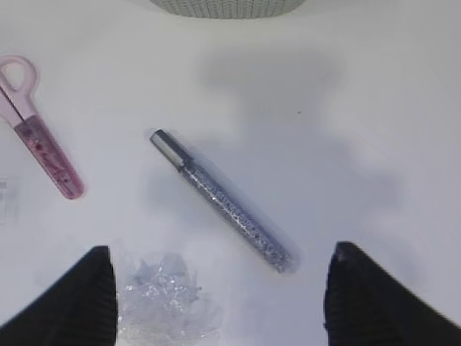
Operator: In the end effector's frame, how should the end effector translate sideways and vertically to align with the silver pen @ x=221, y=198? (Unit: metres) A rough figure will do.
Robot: Right: 0.01 metres, down: 0.09 metres.
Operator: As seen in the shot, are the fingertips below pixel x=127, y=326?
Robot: No.
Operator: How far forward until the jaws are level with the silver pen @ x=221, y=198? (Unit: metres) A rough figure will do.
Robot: 0.18 metres.
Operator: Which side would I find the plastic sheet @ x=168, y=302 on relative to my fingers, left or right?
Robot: Left.
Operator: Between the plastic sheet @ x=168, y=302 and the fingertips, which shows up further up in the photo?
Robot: The fingertips.
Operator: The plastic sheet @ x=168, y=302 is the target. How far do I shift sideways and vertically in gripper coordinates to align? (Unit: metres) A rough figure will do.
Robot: Left: 0.03 metres, down: 0.15 metres.
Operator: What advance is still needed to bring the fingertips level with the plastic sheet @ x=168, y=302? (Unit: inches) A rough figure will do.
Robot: 6 inches.
